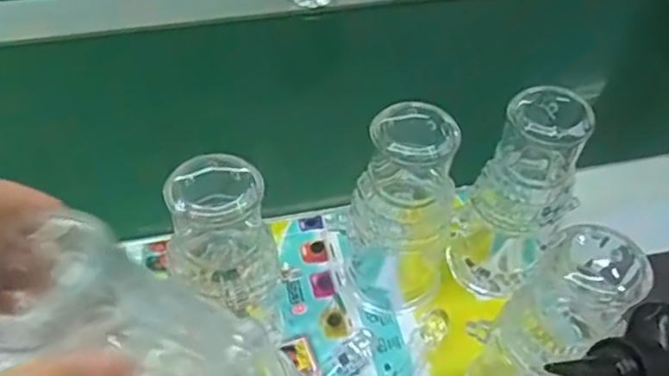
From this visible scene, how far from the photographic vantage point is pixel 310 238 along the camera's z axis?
571mm

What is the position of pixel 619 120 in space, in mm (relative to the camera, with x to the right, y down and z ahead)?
(482, -114, 1133)

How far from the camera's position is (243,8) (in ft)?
2.980

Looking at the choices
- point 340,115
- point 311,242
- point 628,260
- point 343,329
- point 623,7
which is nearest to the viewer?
point 628,260

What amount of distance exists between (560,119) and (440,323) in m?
0.176

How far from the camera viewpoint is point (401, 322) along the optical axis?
0.522m

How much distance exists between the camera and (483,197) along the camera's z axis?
47.8cm

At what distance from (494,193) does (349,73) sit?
0.422 m

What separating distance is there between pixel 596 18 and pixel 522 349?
0.807 meters

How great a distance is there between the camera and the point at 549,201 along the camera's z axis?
459 millimetres

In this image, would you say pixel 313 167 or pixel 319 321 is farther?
pixel 313 167

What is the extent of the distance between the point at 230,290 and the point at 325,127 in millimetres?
493

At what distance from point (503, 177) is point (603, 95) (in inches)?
30.11

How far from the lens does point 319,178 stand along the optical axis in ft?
2.969

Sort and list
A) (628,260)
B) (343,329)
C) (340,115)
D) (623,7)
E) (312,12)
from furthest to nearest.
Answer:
(623,7) > (340,115) > (312,12) > (343,329) > (628,260)

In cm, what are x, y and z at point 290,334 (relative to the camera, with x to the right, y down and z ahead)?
(-3.3, 11.1, 50.9)

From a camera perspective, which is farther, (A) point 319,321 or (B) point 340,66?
(B) point 340,66

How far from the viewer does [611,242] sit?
1.229ft

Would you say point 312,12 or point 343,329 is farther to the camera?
point 312,12

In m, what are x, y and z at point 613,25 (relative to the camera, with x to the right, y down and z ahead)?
(0.432, -0.252, 1.038)

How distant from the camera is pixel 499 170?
46.1cm

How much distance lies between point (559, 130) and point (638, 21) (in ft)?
2.186

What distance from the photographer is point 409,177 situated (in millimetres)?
448
